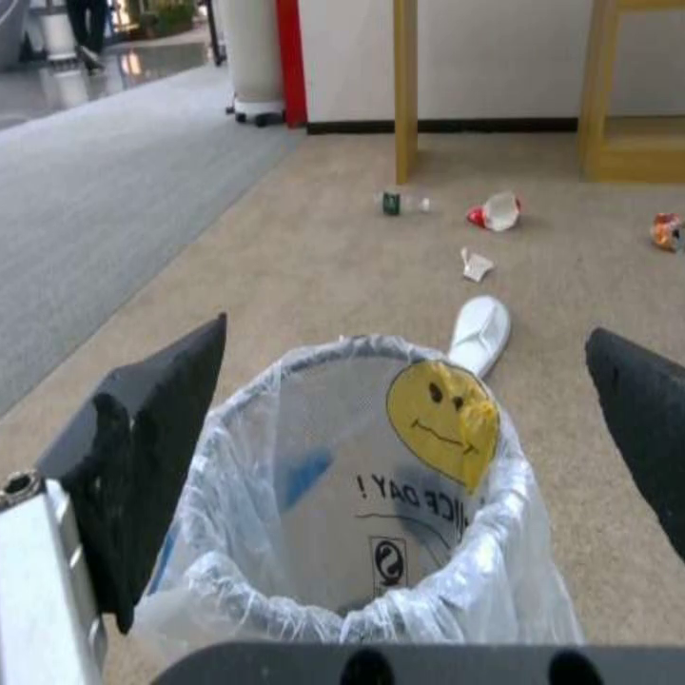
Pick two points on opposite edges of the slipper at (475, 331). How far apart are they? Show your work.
Real span ~ 10.1 cm
Edges: (456, 322), (505, 346)
Span in pixels = sqrt((505 - 456)**2 + (346 - 322)**2) = 55 px
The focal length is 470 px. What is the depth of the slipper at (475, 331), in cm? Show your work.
Depth = focal length * real span / span in pixels = 470 * 10.1 / 55 = 86.3 cm
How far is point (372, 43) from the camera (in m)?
2.071
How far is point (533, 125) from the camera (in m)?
2.045
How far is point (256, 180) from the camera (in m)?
1.809
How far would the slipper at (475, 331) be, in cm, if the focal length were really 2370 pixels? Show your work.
Depth = focal length * real span / span in pixels = 2370 * 10.1 / 55 = 435.2 cm
